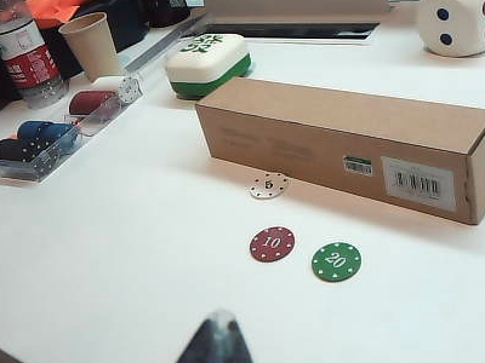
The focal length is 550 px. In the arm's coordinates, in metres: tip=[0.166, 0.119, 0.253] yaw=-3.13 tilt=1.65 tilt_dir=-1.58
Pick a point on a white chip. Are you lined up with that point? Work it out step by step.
White chip: at (267, 185)
Where the gripper would land if it went straight down: below the picture
Gap right in the picture ≈ -0.056 m
Gap up in the picture ≈ 0.373 m
Picture right, in the arm's axes = (cos(yaw), sin(yaw)) = (cos(-3.13), sin(-3.13)) = (-1.000, -0.012)
Picture up, in the arm's axes = (-sin(yaw), cos(yaw)) = (0.012, -1.000)
Move = gap right × picture right + gap up × picture up = -0.056 × (-1.000, -0.012) + 0.373 × (0.012, -1.000) = (0.060, -0.372) m
New position = tip + move = (0.166, 0.119) + (0.060, -0.372) = (0.226, -0.253) m
Distance to move = √(0.060² + (-0.372)²) = 0.377 m
Lined up (within 0.02 m)? 0.377 ≥ 0.02, so no
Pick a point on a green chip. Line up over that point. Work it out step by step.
Green chip: at (336, 260)
Where the gripper would land if it went straight down: below the picture
Gap right in the picture ≈ 0.001 m
Gap up in the picture ≈ 0.261 m
Picture right, in the arm's axes = (cos(yaw), sin(yaw)) = (cos(-3.13), sin(-3.13)) = (-1.000, -0.012)
Picture up, in the arm's axes = (-sin(yaw), cos(yaw)) = (0.012, -1.000)
Move = gap right × picture right + gap up × picture up = 0.001 × (-1.000, -0.012) + 0.261 × (0.012, -1.000) = (0.002, -0.261) m
New position = tip + move = (0.166, 0.119) + (0.002, -0.261) = (0.168, -0.142) m
Distance to move = √(0.002² + (-0.261)²) = 0.261 m
Already lined up (within 0.02 m)? 0.261 ≥ 0.02, so no
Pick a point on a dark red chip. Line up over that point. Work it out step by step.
Dark red chip: at (273, 242)
Where the gripper would land if it went straight down: below the picture
Gap right in the picture ≈ -0.050 m
Gap up in the picture ≈ 0.294 m
Picture right, in the arm's axes = (cos(yaw), sin(yaw)) = (cos(-3.13), sin(-3.13)) = (-1.000, -0.012)
Picture up, in the arm's axes = (-sin(yaw), cos(yaw)) = (0.012, -1.000)
Move = gap right × picture right + gap up × picture up = -0.050 × (-1.000, -0.012) + 0.294 × (0.012, -1.000) = (0.054, -0.293) m
New position = tip + move = (0.166, 0.119) + (0.054, -0.293) = (0.220, -0.174) m
Distance to move = √(0.054² + (-0.293)²) = 0.298 m
Already lined up (within 0.02 m)? 0.298 ≥ 0.02, so no
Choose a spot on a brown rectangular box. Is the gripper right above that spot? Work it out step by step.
Brown rectangular box: at (352, 143)
Where the gripper would land if it went straight down: below the picture
Gap right in the picture ≈ 0.032 m
Gap up in the picture ≈ 0.332 m
Picture right, in the arm's axes = (cos(yaw), sin(yaw)) = (cos(-3.13), sin(-3.13)) = (-1.000, -0.012)
Picture up, in the arm's axes = (-sin(yaw), cos(yaw)) = (0.012, -1.000)
Move = gap right × picture right + gap up × picture up = 0.032 × (-1.000, -0.012) + 0.332 × (0.012, -1.000) = (-0.028, -0.332) m
New position = tip + move = (0.166, 0.119) + (-0.028, -0.332) = (0.138, -0.213) m
Distance to move = √((-0.028)² + (-0.332)²) = 0.333 m
Lined up (within 0.02 m)? 0.333 ≥ 0.02, so no
